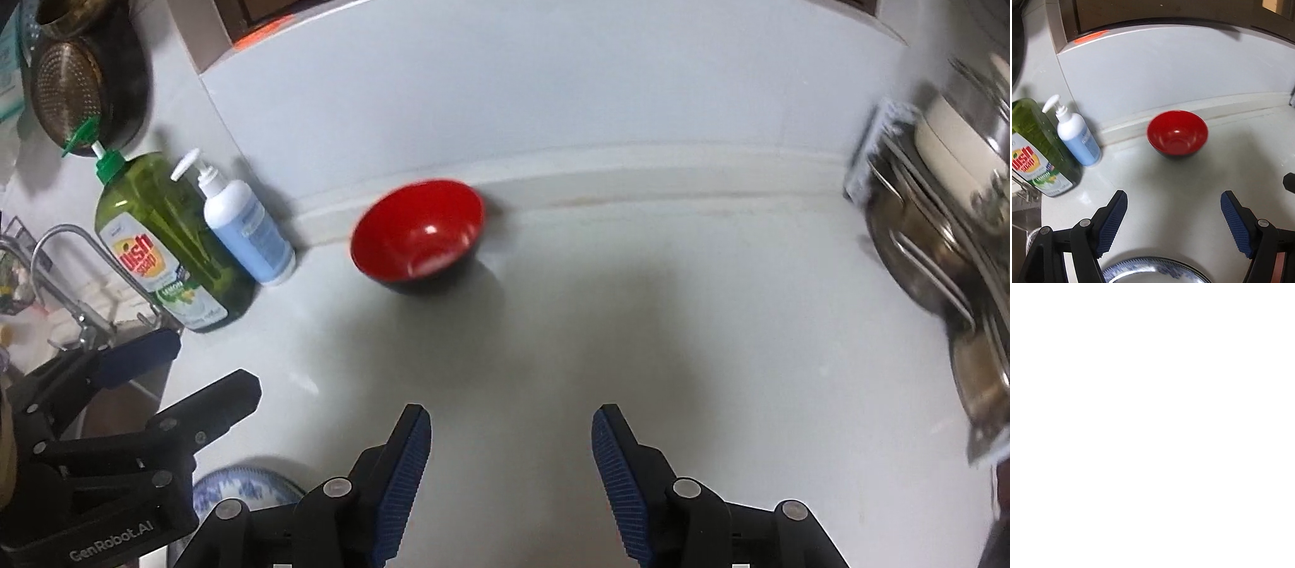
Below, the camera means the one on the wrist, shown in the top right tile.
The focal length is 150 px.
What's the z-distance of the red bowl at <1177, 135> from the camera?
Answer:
About 34.8 cm from the camera.
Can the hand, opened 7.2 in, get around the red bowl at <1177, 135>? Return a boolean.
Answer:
True
